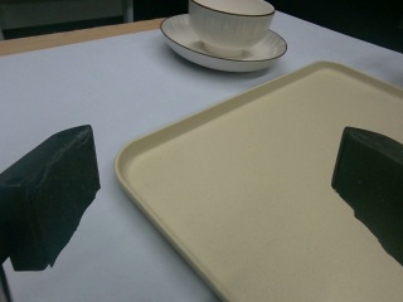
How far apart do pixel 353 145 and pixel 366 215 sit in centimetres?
2.2

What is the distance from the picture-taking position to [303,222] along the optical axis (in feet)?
0.641

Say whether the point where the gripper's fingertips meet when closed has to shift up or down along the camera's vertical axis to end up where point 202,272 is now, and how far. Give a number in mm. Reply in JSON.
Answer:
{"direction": "down", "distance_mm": 71}

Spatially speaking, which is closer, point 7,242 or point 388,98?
point 7,242

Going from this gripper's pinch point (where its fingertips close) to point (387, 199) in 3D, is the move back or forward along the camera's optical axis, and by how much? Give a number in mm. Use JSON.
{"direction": "back", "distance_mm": 32}

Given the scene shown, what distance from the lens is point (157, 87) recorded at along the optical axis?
0.314m

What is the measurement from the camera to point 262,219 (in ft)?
0.630

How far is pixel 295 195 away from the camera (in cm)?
21.4

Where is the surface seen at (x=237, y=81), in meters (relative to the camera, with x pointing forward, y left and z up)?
(0.354, -0.046, 0.090)

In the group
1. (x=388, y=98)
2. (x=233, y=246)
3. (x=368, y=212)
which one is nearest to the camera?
(x=368, y=212)

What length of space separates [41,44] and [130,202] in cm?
35.1

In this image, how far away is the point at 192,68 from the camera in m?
0.364

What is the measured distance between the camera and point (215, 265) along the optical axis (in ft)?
0.533

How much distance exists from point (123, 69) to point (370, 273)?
0.316 meters

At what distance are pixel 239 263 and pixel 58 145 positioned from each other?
131 millimetres

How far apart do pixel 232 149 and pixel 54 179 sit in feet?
0.624

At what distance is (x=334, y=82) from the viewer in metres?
0.385

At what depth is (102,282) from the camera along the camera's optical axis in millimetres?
148

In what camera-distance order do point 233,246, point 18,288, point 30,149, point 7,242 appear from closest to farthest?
point 7,242
point 18,288
point 233,246
point 30,149

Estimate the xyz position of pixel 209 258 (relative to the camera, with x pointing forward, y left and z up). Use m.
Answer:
(0.165, -0.005, -0.065)

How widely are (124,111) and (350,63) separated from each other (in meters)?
0.393

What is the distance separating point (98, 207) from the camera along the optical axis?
183 millimetres

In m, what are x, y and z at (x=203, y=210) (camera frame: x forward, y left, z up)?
(0.190, -0.001, -0.042)

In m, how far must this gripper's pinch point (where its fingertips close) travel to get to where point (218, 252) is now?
0.091

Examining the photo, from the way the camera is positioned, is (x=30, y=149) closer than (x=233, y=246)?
No

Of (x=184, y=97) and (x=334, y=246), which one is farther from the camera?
(x=184, y=97)

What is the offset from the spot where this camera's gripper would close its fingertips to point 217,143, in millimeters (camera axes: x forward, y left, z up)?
(141, -11, 3)
